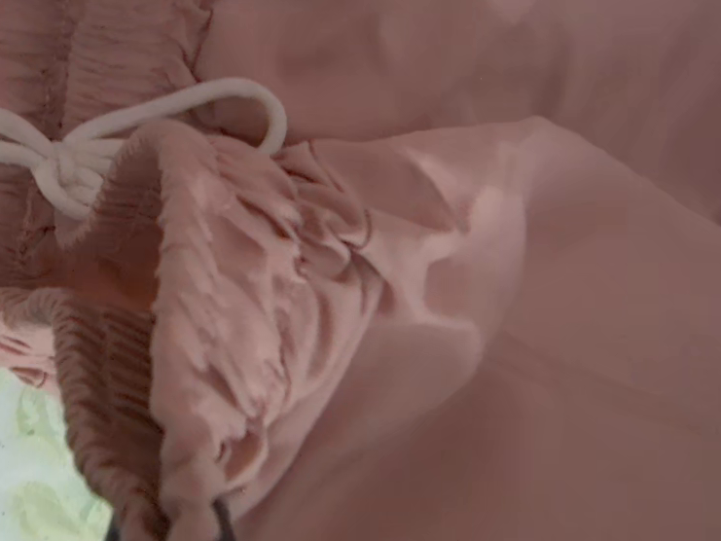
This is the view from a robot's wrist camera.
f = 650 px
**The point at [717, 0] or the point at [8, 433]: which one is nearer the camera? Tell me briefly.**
The closer one is the point at [8, 433].

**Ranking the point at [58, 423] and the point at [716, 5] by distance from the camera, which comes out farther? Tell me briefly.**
The point at [716, 5], by depth.

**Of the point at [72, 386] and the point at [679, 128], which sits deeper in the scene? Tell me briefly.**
The more distant is the point at [679, 128].

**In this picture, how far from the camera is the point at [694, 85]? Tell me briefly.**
Depth: 394 millimeters.

